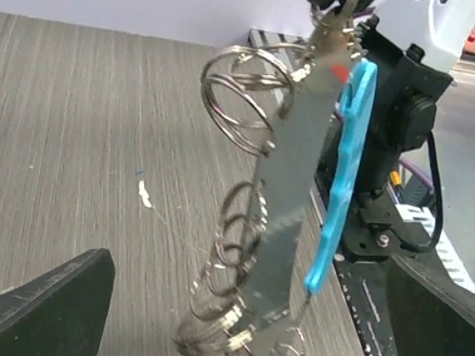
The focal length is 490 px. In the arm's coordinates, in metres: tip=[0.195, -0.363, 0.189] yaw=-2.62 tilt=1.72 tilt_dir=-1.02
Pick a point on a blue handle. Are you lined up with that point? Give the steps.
Blue handle: at (356, 105)
Going straight down, the gripper lands at: (247, 261)
Gap right in the picture ≈ 0.035 m
Gap up in the picture ≈ 0.056 m
Picture right, in the arm's axes = (cos(yaw), sin(yaw)) = (cos(-2.62), sin(-2.62)) = (-0.867, -0.498)
Picture up, in the arm's axes = (-sin(yaw), cos(yaw)) = (0.498, -0.867)
Move = gap right × picture right + gap up × picture up = 0.035 × (-0.867, -0.498) + 0.056 × (0.498, -0.867) = (-0.002, -0.066) m
New position = tip + move = (0.195, -0.363) + (-0.002, -0.066) = (0.193, -0.429) m
Length of the move = √((-0.002)² + (-0.066)²) = 0.066 m
Lined up (within 0.02 m)? 0.066 ≥ 0.02, so no
